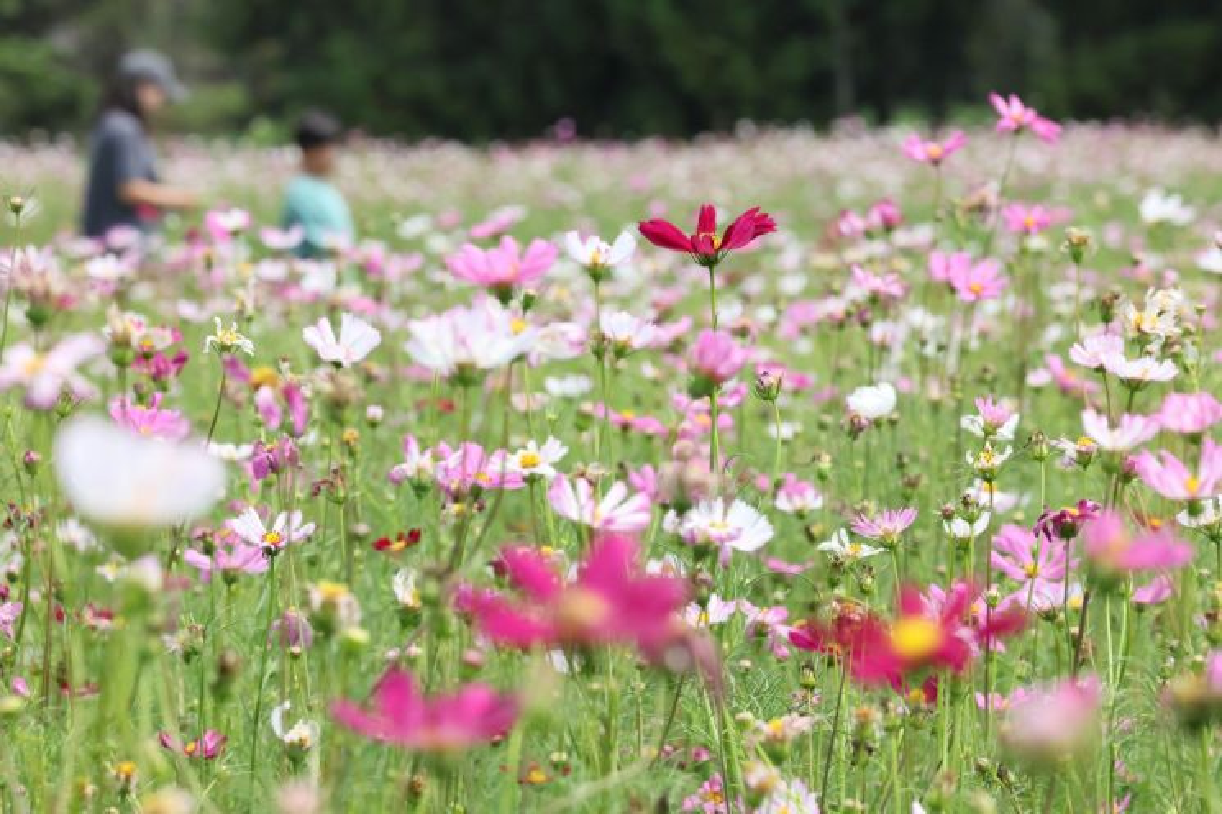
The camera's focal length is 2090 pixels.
[request] Which of these two is the bigger thing: the white cosmos flower @ x=133, y=476, the blurred pink flower in foreground @ x=583, y=601?
[reply] The blurred pink flower in foreground
[request] Find the distance between the crimson cosmos flower @ x=707, y=233 and the camera. (Unit: cm)
[reply] About 114.4 centimeters
[request] How long is the crimson cosmos flower @ x=707, y=233 from one end to the other? (Unit: cm)
[reply] About 7.1 centimeters
